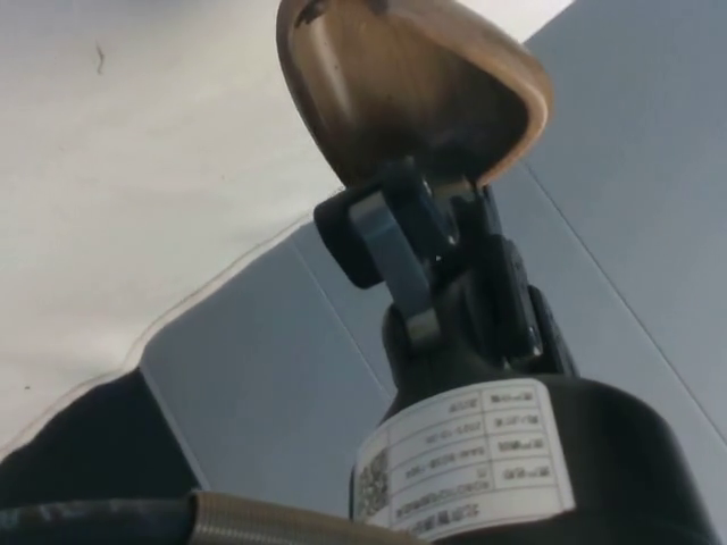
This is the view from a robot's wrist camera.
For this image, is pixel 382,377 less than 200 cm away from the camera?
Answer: yes
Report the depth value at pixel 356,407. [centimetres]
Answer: roughly 127.6 cm
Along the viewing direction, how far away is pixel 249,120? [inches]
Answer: roughly 14.6 in
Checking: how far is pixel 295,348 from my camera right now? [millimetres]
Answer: roughly 1301 mm
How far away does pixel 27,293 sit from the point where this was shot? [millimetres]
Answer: roughly 406 mm
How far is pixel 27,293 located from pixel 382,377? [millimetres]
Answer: roughly 884 mm
